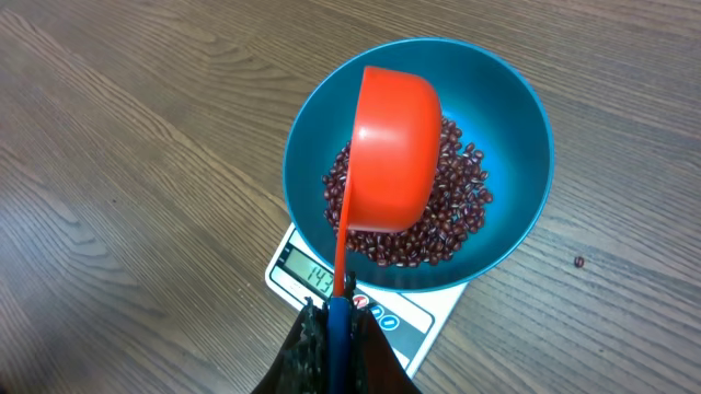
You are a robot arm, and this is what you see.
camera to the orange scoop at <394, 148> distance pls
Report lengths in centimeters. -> roughly 12.0 cm
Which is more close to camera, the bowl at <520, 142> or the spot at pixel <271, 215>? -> the bowl at <520, 142>
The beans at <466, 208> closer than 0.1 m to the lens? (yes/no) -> no
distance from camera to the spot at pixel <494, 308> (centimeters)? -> roughly 27.6 cm
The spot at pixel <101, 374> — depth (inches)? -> roughly 14.4 in
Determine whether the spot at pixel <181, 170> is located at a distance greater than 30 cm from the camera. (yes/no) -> yes
